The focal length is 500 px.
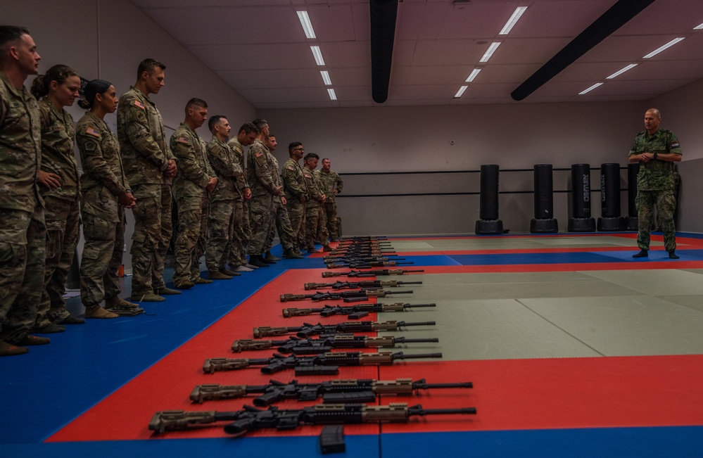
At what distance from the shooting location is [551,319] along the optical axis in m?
3.40

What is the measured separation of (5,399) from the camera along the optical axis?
7.00 ft

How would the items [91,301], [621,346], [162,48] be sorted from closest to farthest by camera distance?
1. [621,346]
2. [91,301]
3. [162,48]

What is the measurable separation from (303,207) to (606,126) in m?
11.6

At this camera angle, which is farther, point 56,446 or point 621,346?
point 621,346

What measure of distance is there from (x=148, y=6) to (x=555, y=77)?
961 cm

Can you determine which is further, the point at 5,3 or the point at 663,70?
the point at 663,70

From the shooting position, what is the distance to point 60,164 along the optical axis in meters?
3.47

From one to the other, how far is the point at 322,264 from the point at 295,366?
5.06 m

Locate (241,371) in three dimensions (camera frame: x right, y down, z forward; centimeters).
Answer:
(-54, 70, 247)

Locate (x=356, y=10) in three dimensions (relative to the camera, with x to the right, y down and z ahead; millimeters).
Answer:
(79, -3489, 7992)

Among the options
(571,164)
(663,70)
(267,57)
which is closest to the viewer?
(267,57)

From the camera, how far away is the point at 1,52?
2.95 meters

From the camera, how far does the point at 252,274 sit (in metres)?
6.46

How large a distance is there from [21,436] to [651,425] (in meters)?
2.21

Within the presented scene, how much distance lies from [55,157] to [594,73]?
12.4 m

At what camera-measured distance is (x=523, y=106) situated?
16.0 meters

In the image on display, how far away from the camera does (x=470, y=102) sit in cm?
1566

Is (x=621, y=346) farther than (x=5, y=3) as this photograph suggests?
No

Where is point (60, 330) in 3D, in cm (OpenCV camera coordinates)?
(-195, 68, 335)

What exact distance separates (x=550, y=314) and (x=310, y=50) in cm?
798

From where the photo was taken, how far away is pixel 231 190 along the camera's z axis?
6.16 metres

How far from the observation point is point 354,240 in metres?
12.5
